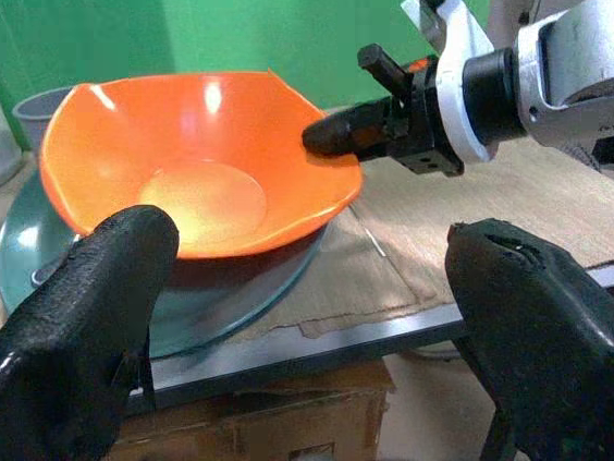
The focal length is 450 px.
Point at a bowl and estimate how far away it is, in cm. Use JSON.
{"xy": [204, 147], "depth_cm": 35.6}
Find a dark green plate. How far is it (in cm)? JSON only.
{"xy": [213, 296], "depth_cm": 27.3}
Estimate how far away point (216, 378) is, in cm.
24.2
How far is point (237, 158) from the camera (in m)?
0.350
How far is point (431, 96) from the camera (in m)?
0.228
